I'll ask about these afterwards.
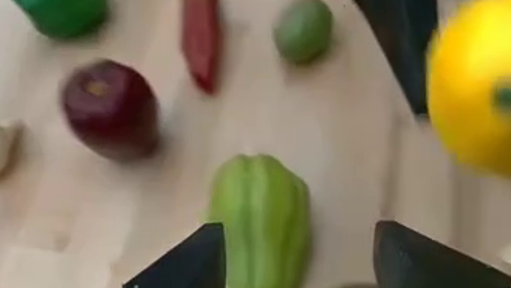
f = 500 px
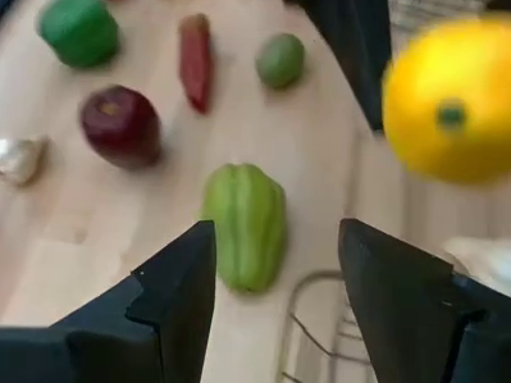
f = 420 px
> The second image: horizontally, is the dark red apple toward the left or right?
Left.
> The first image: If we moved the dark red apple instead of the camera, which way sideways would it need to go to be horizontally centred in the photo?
Right.
